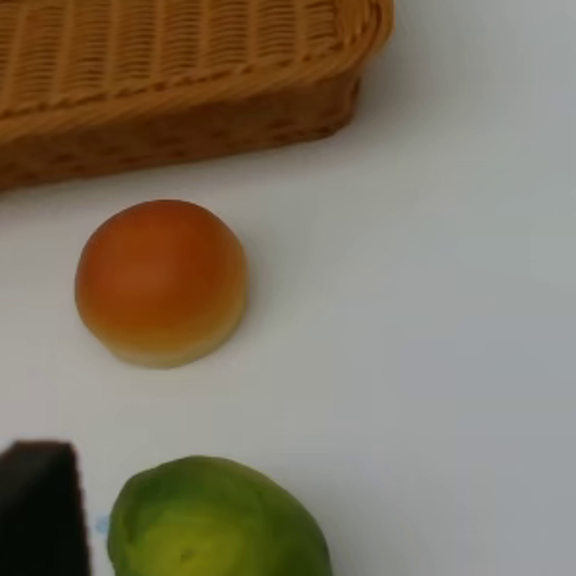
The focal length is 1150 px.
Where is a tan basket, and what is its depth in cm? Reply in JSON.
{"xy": [191, 4], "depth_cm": 63.2}
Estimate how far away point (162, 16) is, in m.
0.63
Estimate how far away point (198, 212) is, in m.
0.47
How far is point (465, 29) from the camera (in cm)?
59.3
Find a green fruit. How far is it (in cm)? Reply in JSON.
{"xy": [219, 559], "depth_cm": 34.7}
